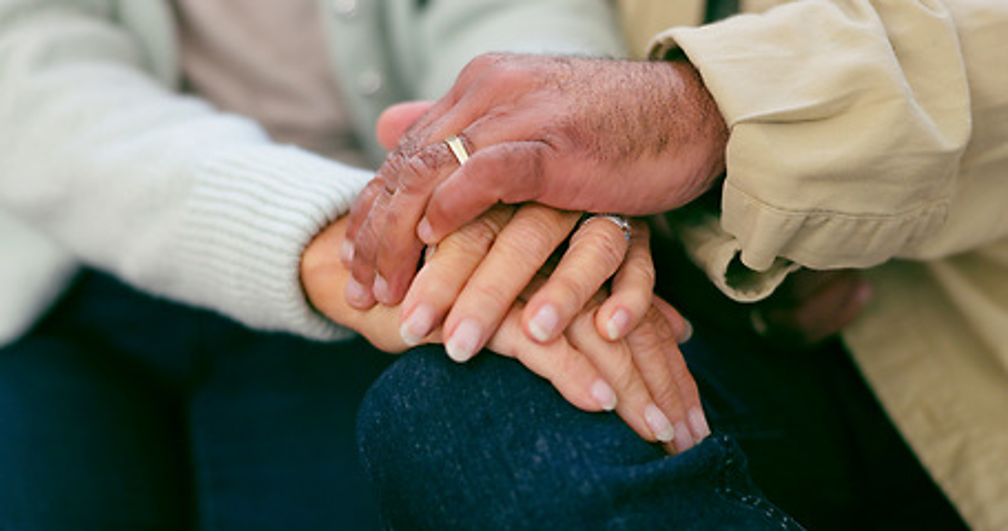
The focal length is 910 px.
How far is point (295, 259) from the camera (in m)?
0.39
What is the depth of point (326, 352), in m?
0.50
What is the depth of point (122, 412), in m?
0.47
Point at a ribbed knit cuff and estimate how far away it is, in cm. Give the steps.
Pixel: (262, 233)
Edges: (242, 321), (282, 147)
Span in the image = sqrt((282 - 242)^2 + (321 - 147)^2) = 179 px
Real span: about 8.0 cm
Distance from the camera = focal length * real span / span in the image = 910 * 8.0 / 179 = 40.7 cm
